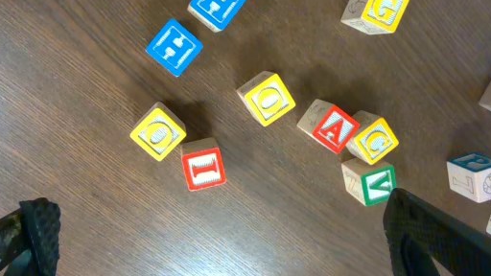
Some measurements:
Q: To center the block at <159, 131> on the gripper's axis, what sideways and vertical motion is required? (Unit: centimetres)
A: The sideways and vertical offset from the gripper's axis to the block at <159, 131> is 3.8 cm left and 4.7 cm down.
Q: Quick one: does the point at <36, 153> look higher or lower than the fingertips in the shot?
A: In the shot, the point at <36, 153> appears higher than the fingertips.
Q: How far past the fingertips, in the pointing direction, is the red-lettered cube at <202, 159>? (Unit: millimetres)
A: Around 124 mm forward.
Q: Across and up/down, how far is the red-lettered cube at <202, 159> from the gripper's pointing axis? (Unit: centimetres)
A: Move the gripper 0.7 cm left and 7.0 cm down.
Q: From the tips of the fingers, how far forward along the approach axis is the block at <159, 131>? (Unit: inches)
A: 5.0 in or so.
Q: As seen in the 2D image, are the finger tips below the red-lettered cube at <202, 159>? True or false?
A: True.
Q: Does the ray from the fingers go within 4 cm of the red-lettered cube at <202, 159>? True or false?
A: false
